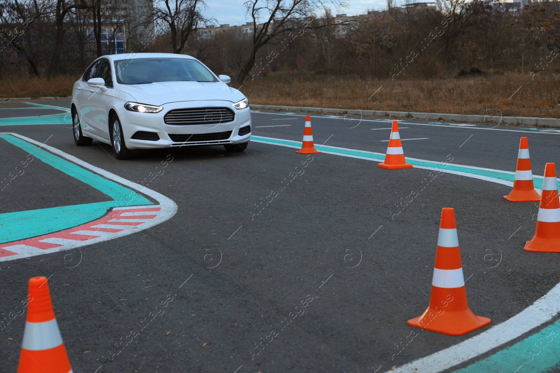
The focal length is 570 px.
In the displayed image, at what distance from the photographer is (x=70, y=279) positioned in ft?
13.1

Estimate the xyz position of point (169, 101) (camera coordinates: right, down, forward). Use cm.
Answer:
(-174, -134, 897)

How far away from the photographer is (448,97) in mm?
20734

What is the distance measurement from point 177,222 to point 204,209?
580 millimetres

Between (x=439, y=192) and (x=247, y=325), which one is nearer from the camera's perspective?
(x=247, y=325)

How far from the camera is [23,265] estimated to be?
14.1ft

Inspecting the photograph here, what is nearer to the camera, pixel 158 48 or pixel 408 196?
pixel 408 196

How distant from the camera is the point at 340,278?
3955 millimetres

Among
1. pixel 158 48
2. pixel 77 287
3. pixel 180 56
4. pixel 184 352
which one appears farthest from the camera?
pixel 158 48

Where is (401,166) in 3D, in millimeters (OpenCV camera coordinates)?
(1789, -293, 8383)

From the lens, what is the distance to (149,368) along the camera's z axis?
2801mm

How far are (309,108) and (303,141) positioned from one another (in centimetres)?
1231

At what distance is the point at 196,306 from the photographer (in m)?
3.50

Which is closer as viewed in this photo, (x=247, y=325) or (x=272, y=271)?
(x=247, y=325)

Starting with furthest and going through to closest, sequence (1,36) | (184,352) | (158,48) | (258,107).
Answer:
1. (158,48)
2. (1,36)
3. (258,107)
4. (184,352)

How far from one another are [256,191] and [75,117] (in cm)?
653

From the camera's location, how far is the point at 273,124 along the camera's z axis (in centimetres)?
1650

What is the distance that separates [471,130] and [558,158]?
467 centimetres

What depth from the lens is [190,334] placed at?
3.14 metres

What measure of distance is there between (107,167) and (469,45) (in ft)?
149

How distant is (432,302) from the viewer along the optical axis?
3.25 m

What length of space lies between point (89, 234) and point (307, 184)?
10.1 ft

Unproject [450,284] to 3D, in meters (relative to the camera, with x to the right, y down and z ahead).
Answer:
(0.96, 0.55, 3.21)
